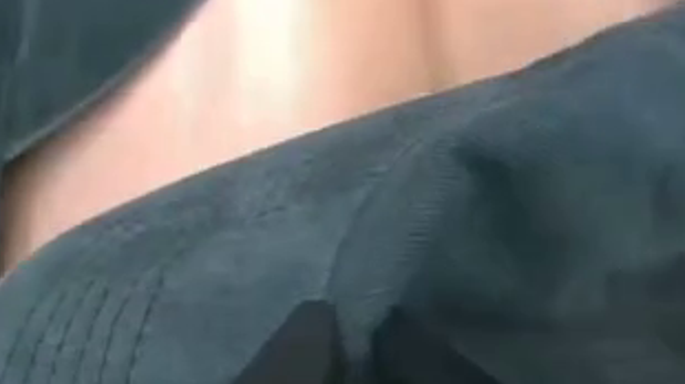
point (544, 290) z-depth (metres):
0.13
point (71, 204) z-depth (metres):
0.21
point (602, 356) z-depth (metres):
0.14
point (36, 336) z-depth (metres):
0.12
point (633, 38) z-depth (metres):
0.14
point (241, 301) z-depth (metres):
0.12
